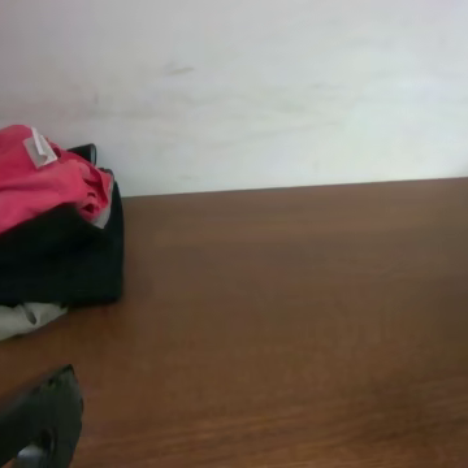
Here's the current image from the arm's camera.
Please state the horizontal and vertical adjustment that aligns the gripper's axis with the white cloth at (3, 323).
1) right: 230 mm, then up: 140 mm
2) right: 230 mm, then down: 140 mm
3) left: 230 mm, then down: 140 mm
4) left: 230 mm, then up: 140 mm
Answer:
3)
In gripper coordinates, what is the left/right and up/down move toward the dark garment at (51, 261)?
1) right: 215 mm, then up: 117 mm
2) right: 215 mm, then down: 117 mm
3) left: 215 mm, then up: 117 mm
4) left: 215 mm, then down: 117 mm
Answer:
4)
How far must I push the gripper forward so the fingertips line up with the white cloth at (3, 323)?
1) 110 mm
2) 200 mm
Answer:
2)
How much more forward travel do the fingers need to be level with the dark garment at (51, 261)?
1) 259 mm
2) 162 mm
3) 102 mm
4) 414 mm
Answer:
1)
